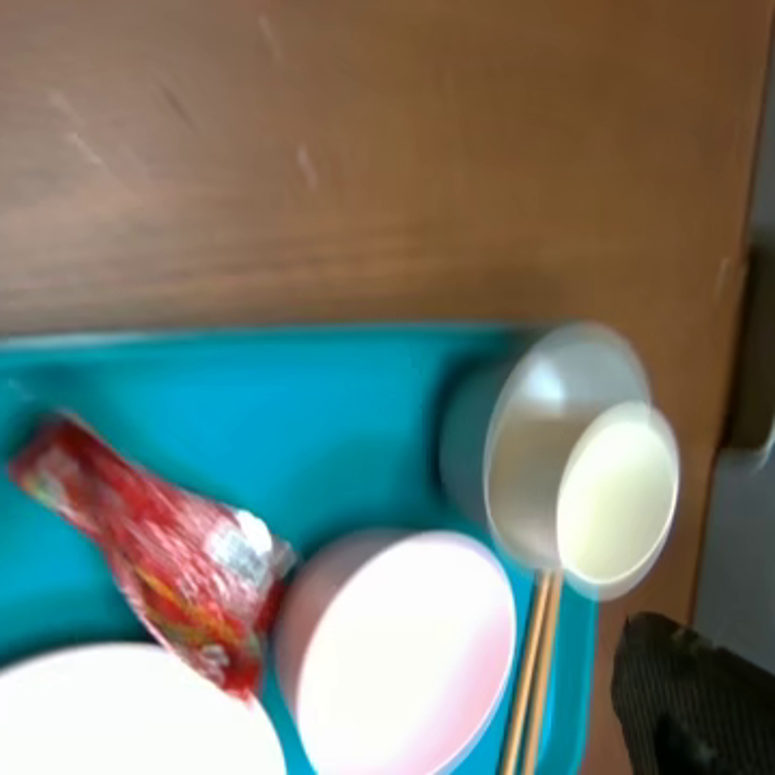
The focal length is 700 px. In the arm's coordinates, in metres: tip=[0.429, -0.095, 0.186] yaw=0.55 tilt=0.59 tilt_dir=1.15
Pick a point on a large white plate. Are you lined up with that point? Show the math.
Large white plate: pixel (100, 709)
Spot straight below the gripper: (38, 416)
Offset right in the picture ≈ 0.019 m
Offset up in the picture ≈ -0.122 m
Picture right, in the arm's axes = (cos(yaw), sin(yaw)) = (cos(0.55), sin(0.55)) = (0.853, 0.523)
Picture up, in the arm's axes = (-sin(yaw), cos(yaw)) = (-0.523, 0.853)
Move = offset right · picture right + offset up · picture up = 0.019 · (0.853, 0.523) + (-0.122) · (-0.523, 0.853) = (0.080, -0.094) m
New position = tip + move = (0.429, -0.095) + (0.080, -0.094) = (0.509, -0.189) m
Length of the move = √(0.080² + (-0.094)²) = 0.123 m
Lined up (within 0.02 m)? 0.123 ≥ 0.02, so no
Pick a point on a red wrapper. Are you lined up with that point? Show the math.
Red wrapper: pixel (194, 556)
Spot straight below the gripper: (38, 416)
Offset right in the picture ≈ 0.059 m
Offset up in the picture ≈ -0.062 m
Picture right, in the arm's axes = (cos(yaw), sin(yaw)) = (cos(0.55), sin(0.55)) = (0.853, 0.523)
Picture up, in the arm's axes = (-sin(yaw), cos(yaw)) = (-0.523, 0.853)
Move = offset right · picture right + offset up · picture up = 0.059 · (0.853, 0.523) + (-0.062) · (-0.523, 0.853) = (0.083, -0.022) m
New position = tip + move = (0.429, -0.095) + (0.083, -0.022) = (0.512, -0.117) m
Length of the move = √(0.083² + (-0.022)²) = 0.086 m
Lined up (within 0.02 m)? 0.086 ≥ 0.02, so no
